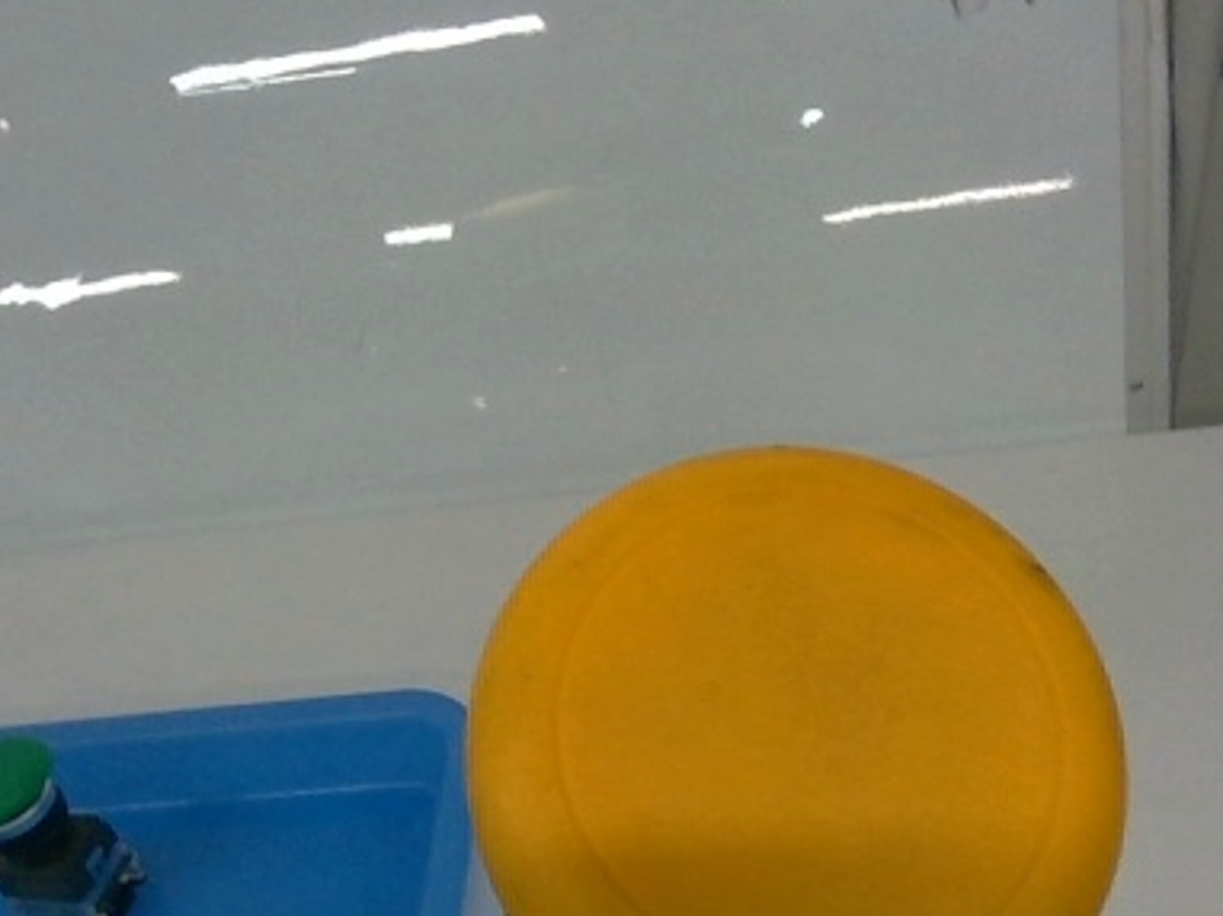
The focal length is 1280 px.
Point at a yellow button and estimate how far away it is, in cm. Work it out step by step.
Position in the image: (801, 760)
Edge pixels: (472, 771), (1122, 771)
Apparent span = 1122 - 472 = 650 px
Real span ≈ 3.6 cm
Distance = focal length × real span / apparent span = 1280 × 3.6 / 650 = 7.1 cm
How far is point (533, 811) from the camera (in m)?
0.069
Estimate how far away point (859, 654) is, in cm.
7.1
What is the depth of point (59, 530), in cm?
67.7
